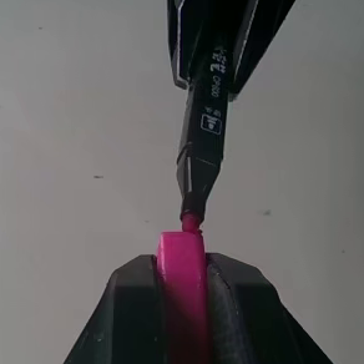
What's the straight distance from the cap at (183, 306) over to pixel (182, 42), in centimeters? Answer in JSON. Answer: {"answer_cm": 7.5}
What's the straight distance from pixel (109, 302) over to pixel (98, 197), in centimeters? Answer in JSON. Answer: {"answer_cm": 13.6}
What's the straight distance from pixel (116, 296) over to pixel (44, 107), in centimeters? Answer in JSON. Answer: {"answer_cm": 18.3}
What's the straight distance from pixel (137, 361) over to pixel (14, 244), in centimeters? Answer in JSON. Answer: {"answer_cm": 13.8}
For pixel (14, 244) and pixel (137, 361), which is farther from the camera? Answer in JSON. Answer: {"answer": "pixel (14, 244)"}
